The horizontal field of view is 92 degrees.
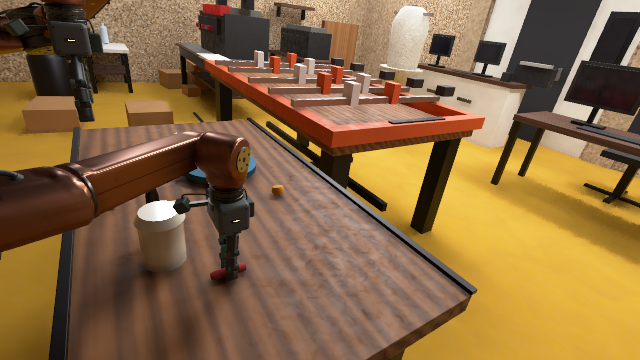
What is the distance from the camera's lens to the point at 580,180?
3.886 metres

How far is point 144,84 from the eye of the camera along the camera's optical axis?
5.828 metres

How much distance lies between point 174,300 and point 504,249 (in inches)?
96.70

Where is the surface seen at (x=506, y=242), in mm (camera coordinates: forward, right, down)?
(2466, 1469, 492)

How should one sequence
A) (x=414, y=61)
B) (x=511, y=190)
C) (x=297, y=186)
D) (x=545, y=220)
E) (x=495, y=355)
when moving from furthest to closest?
1. (x=414, y=61)
2. (x=511, y=190)
3. (x=545, y=220)
4. (x=495, y=355)
5. (x=297, y=186)

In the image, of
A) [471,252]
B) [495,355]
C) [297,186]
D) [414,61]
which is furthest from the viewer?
[414,61]

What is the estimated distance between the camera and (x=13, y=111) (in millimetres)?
3819

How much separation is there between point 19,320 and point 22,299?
140 mm

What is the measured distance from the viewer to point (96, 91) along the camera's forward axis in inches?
193.20

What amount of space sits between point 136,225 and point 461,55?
21.666 feet

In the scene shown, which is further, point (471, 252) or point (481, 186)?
point (481, 186)

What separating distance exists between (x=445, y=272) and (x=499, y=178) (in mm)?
3151

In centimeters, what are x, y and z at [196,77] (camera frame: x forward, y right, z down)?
(532.3, -210.0, -174.3)

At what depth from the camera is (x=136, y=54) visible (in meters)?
5.705

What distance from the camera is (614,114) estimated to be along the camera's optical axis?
4271 millimetres

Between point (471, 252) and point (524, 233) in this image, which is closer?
point (471, 252)

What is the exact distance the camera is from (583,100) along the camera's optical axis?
9.739 feet

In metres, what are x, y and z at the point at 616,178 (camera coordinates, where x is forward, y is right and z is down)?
(4.102, 3.884, -0.020)

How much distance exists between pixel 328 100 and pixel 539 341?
5.665 ft

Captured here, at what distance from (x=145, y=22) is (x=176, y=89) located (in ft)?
4.087

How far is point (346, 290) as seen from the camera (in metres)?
0.691

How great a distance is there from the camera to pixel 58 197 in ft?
1.082

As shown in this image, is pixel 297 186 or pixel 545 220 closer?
pixel 297 186
